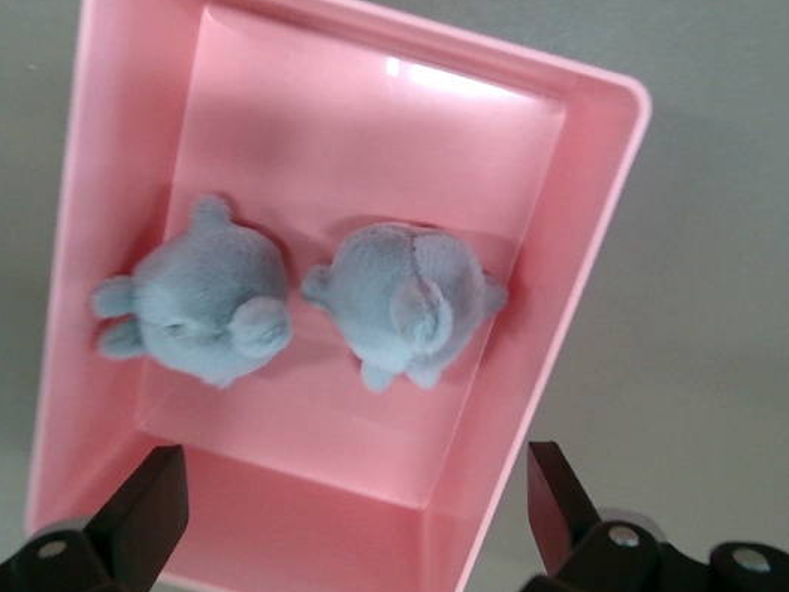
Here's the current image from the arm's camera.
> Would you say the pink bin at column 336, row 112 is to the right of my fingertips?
No.
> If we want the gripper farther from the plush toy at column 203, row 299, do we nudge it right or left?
Right.
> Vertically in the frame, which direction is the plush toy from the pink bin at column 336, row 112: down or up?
Down.
